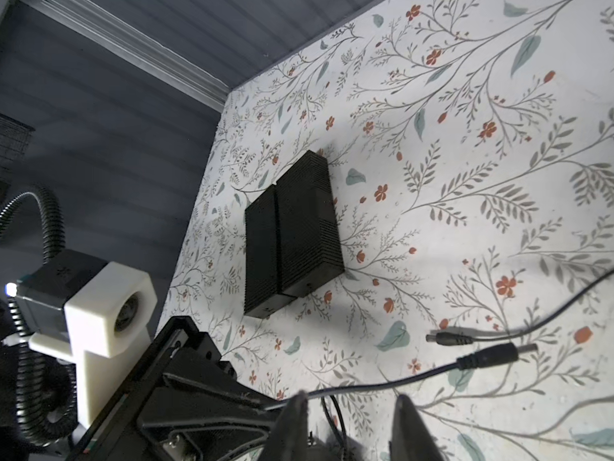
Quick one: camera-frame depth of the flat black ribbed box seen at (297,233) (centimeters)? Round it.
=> 37 centimeters
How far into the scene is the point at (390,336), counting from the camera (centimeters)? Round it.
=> 27 centimeters
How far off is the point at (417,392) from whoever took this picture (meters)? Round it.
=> 0.24 meters
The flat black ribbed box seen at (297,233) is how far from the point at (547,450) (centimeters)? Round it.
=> 26 centimeters
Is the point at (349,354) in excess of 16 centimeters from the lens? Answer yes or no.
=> yes
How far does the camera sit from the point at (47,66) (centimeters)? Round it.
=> 65 centimeters
